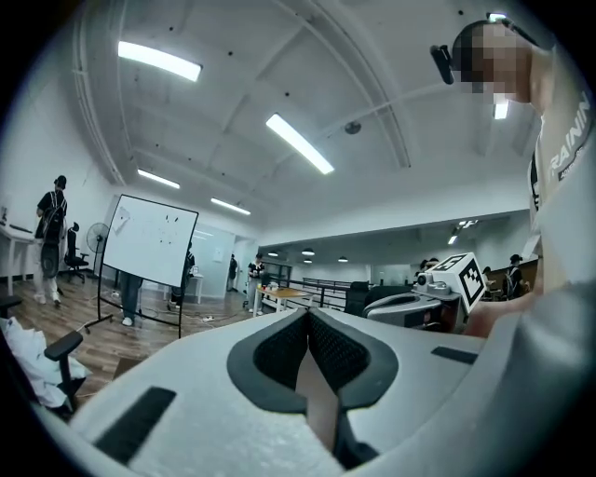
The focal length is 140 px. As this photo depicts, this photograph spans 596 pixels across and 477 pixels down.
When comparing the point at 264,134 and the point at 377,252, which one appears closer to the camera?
the point at 264,134

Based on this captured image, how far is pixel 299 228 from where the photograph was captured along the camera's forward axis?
13.002ft

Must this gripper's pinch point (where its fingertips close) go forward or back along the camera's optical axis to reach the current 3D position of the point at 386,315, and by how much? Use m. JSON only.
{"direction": "forward", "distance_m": 0.054}

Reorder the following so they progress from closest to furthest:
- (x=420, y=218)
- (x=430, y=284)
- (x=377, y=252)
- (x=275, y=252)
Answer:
(x=430, y=284) → (x=420, y=218) → (x=377, y=252) → (x=275, y=252)

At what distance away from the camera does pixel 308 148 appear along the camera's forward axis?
1.721 m

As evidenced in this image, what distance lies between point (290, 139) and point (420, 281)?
1.983 metres

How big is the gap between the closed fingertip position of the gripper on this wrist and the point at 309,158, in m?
2.163

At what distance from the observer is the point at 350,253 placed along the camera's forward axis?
15.483 ft

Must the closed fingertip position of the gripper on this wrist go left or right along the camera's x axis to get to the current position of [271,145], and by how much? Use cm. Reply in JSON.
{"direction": "left", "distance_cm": 70.3}

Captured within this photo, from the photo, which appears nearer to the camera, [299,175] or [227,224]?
[299,175]

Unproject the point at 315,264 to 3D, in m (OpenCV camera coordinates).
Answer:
(0.448, 0.975, 5.245)

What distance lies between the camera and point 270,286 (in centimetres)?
306.3

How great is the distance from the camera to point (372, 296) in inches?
34.35

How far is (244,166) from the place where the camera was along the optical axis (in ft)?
11.035

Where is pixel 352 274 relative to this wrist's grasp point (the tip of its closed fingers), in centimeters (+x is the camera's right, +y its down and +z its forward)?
(163.5, 115.6, 438.9)

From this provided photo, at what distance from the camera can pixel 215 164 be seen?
3.243 meters

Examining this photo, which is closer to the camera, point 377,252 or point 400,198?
point 400,198

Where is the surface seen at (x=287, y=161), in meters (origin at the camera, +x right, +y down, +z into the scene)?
(-0.379, -1.812, 3.068)

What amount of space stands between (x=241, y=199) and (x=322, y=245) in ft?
11.119

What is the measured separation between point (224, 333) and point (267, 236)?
5.103 m

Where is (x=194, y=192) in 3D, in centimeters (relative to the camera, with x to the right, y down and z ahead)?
(-364.2, -153.7, 388.7)

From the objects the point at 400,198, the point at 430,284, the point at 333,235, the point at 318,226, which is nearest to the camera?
the point at 430,284

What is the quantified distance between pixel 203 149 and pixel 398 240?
249.98 inches

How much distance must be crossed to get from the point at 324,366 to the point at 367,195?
3.183 metres

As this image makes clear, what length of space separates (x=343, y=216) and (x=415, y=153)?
1.989 metres

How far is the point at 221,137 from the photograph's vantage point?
243.7cm

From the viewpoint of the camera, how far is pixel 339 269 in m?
4.850
